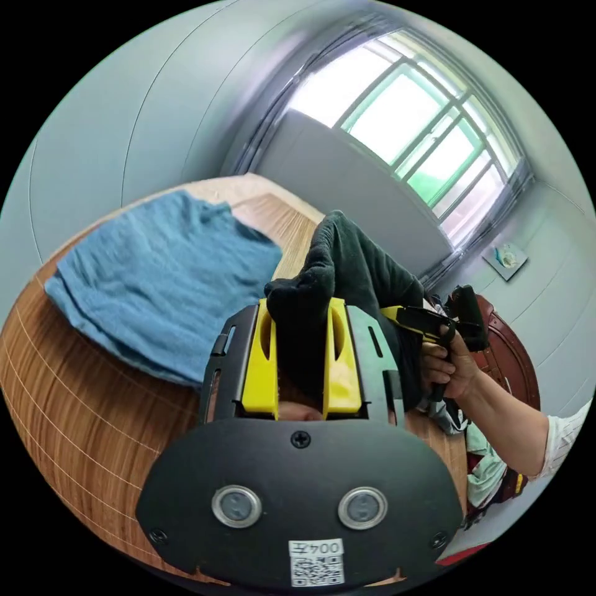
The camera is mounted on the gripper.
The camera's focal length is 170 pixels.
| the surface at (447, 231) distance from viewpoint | 1.7 meters |
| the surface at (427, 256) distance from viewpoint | 2.0 meters |
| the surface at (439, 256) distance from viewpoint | 2.0 meters |
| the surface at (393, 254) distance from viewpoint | 2.0 meters |
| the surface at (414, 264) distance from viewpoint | 2.1 meters |
